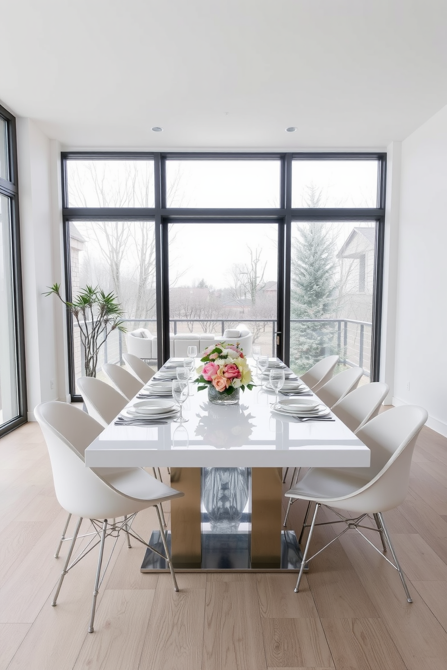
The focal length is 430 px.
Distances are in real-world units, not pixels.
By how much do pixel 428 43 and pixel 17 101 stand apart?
3.48 m

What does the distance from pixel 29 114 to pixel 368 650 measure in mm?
4901

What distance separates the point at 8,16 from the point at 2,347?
2.67 meters

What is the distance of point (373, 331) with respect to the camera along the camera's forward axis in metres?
5.34

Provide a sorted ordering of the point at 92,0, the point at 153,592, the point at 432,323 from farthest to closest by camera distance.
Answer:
the point at 432,323
the point at 92,0
the point at 153,592

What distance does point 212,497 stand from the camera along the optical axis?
8.70ft

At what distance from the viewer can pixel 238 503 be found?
2.58 metres

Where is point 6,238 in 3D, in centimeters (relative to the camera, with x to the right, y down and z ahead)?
(-214, -95, 424)

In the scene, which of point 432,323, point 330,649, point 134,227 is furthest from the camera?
point 134,227

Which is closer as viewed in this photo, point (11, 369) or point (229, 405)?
point (229, 405)

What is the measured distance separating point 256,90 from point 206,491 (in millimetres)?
3308

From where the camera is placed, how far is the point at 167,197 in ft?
17.0

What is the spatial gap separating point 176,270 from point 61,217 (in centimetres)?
149

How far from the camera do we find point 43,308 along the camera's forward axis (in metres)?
4.71

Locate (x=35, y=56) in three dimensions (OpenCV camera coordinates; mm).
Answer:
(-1413, -2102, 3232)

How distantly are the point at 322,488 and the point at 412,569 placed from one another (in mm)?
627

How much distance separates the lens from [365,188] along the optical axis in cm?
520

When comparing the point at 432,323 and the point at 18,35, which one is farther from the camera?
the point at 432,323

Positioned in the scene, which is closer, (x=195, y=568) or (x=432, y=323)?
(x=195, y=568)

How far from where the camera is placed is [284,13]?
2771 millimetres

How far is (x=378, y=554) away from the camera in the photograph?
7.14ft

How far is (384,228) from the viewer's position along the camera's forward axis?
204 inches

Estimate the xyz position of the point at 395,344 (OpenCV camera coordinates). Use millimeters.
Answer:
(2064, 111, 5141)
